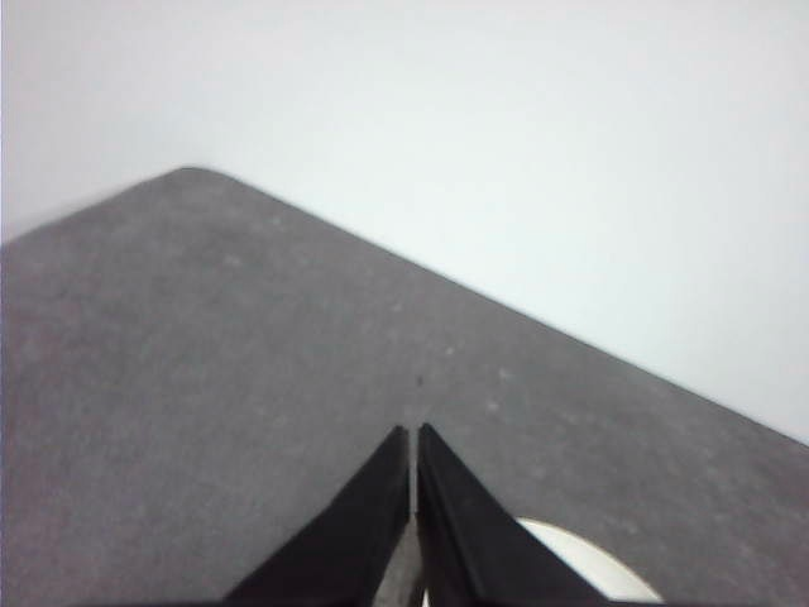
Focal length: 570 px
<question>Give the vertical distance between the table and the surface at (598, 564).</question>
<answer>roughly 0.019 meters</answer>
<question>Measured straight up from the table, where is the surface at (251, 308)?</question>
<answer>roughly 0.000 meters</answer>
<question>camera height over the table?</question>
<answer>roughly 0.270 meters</answer>
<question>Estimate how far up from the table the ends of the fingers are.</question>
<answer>roughly 0.196 meters</answer>
